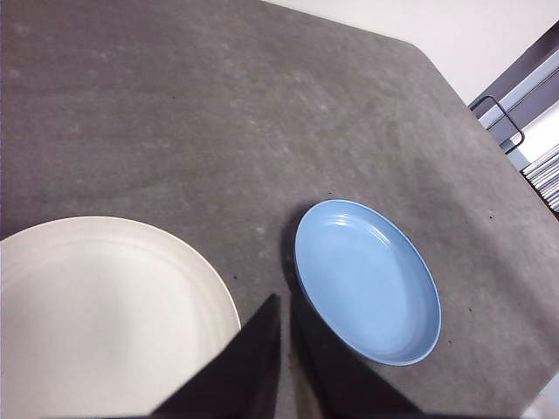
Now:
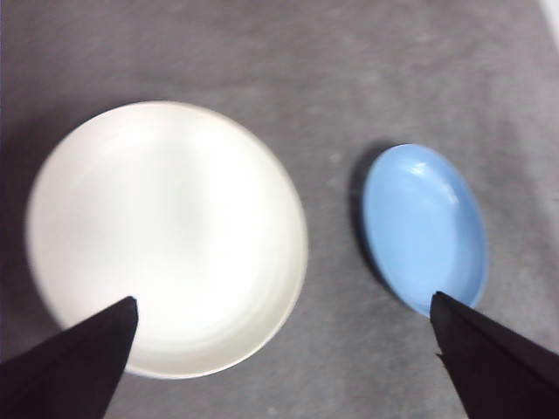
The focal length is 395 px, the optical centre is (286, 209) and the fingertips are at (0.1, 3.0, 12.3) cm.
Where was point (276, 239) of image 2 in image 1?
[210, 327]
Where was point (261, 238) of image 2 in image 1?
[193, 330]
